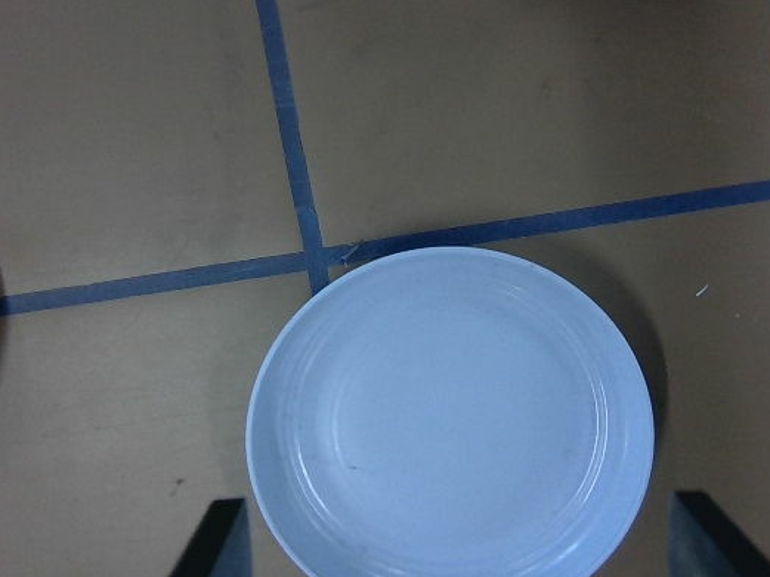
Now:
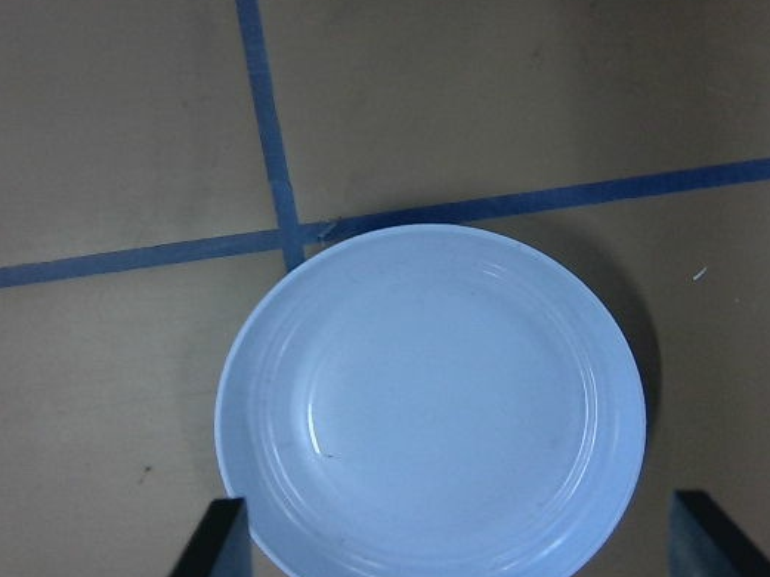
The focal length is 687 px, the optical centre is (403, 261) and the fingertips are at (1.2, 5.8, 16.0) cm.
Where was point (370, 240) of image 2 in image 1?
[390, 263]
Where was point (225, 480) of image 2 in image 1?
[256, 491]
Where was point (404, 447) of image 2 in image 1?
[424, 459]
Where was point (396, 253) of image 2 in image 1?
[415, 275]
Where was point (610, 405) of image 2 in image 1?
[620, 416]
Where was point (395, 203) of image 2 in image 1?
[414, 226]
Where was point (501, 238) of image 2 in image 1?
[514, 259]
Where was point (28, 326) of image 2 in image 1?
[67, 346]
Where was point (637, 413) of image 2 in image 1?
[646, 423]
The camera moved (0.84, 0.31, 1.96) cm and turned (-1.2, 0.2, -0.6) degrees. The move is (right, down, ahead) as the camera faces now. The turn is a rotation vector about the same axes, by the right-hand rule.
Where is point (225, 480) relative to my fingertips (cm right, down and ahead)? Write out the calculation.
Same point in image 1: (256, 491)
Lens distortion: small
With the camera's turn undone = (256, 491) rotated by (1.2, -0.2, 0.6) degrees = (252, 474)
Disparity in x = 252 - 225 = 27 px
Pixels from centre = 252 - 403 = -151 px
Depth = (focal length * move right - pixels from centre * move ahead) / disparity = (687 * 0.84 - (-151) * 1.96) / 27 = (577.08 - (-295.96)) / 27 = 873.04 / 27 = 32.3 cm
Right of the camera = (x - centre x) * depth / focal length = (225 - 403) * 32.3 / 687 = -8.4 cm
Down from the camera = (y - centre y) * depth / focal length = (480 - 261) * 32.3 / 687 = 10.3 cm
From the fingertips = (right, down, depth) - fingertips = (-8.4, 10.3, 32.3) - (1.2, 5.8, 16.0) = (-9.6, 4.5, 16.3) cm
Between the fingers? no
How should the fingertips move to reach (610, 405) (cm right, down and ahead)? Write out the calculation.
Same point in image 1: (620, 416)
Lens distortion: small
With the camera's turn undone = (620, 416) rotated by (1.2, -0.2, 0.6) degrees = (615, 403)
Disparity in x = 615 - 610 = 5 px, too small to triangulate
Depth by eye ≈ 32.8 cm
Right of the camera = (x - centre x) * depth / focal length = (610 - 403) * 32.8 / 687 = 9.9 cm
Down from the camera = (y - centre y) * depth / focal length = (405 - 261) * 32.8 / 687 = 6.9 cm
From the fingertips = (right, down, depth) - fingertips = (9.9, 6.9, 32.8) - (1.2, 5.8, 16.0) = (8.7, 1.1, 16.8) cm
Between the fingers? no
